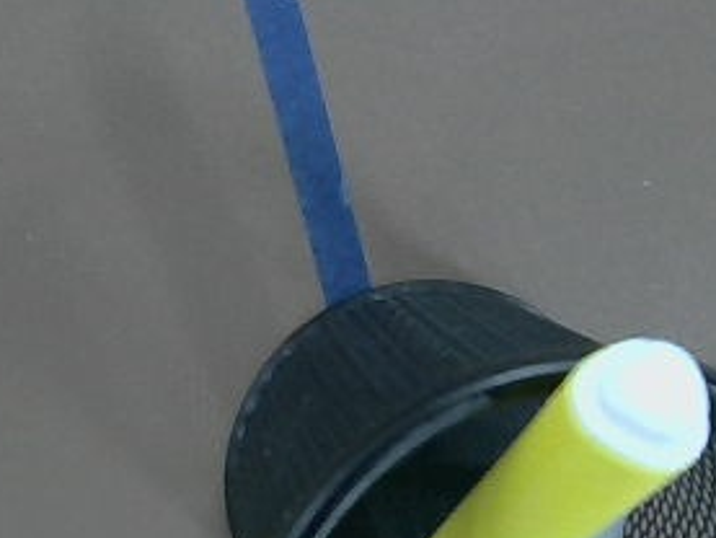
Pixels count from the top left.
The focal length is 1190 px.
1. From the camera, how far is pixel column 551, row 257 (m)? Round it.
0.25m
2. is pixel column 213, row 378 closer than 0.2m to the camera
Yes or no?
no
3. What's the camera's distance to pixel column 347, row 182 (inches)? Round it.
9in
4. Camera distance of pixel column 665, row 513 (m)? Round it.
0.21m
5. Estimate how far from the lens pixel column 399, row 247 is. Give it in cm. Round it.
24cm
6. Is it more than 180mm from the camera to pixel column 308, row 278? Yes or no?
yes
